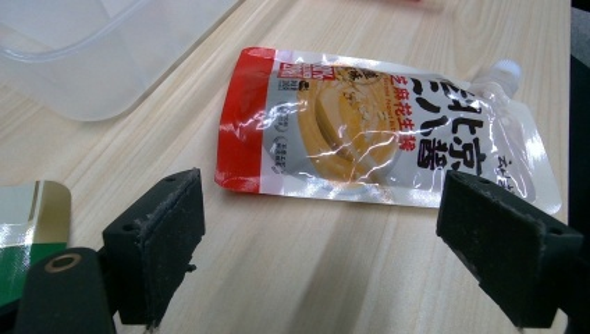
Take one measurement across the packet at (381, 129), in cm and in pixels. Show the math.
Real size ~ 16.2 cm
Edge pixels: (221, 119), (541, 140)
Size in pixels = sqrt((541 - 221)**2 + (140 - 119)**2) = 321 px
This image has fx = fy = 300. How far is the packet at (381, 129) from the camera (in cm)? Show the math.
Depth = focal length * real size / size in pixels = 300 * 16.2 / 321 = 15.1 cm
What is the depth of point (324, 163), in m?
0.136
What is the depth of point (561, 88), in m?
0.193
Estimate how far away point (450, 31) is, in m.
0.211
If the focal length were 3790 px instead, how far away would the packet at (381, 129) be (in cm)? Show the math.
Depth = focal length * real size / size in pixels = 3790 * 16.2 / 321 = 191.3 cm
